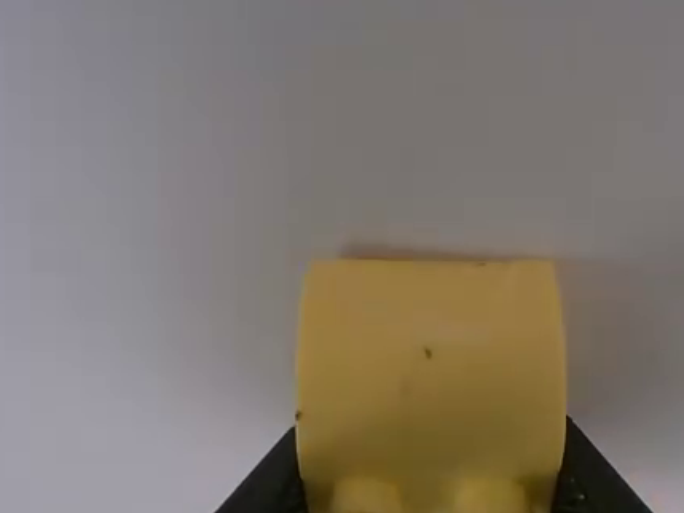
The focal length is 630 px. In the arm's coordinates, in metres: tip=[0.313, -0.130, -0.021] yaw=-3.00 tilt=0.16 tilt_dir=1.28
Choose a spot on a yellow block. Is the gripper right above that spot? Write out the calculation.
Yellow block: pixel (429, 375)
Going straight down, the gripper lands at: (429, 454)
Offset right in the image: about 0.000 m
Offset up in the image: about 0.028 m
Image right, in the arm's axes = (cos(yaw), sin(yaw)) = (cos(-3.00), sin(-3.00)) = (-0.990, -0.141)
Image up, in the arm's axes = (-sin(yaw), cos(yaw)) = (0.141, -0.990)
Move = offset right * image right + offset up * image up = 0.000 * (-0.990, -0.141) + 0.028 * (0.141, -0.990) = (0.004, -0.028) m
Goal = tip + move = (0.313, -0.130) + (0.004, -0.028) = (0.317, -0.158) m
Distance to move = sqrt(0.004^2 + (-0.028)^2) = 0.028 m
Lined up (within 0.02 m)? 0.028 >= 0.02, so no
